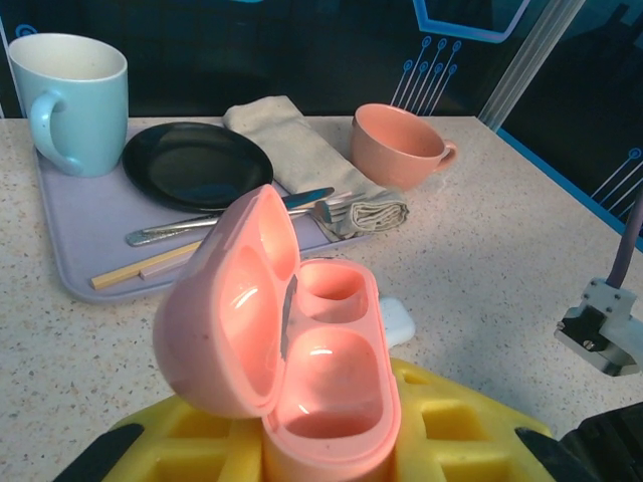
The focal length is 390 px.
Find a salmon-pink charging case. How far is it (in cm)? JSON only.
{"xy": [268, 335], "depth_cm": 6.7}
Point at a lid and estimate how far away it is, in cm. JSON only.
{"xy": [219, 338], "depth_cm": 5.2}
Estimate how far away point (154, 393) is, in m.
0.260
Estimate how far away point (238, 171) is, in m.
0.428
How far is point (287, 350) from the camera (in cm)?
6.8
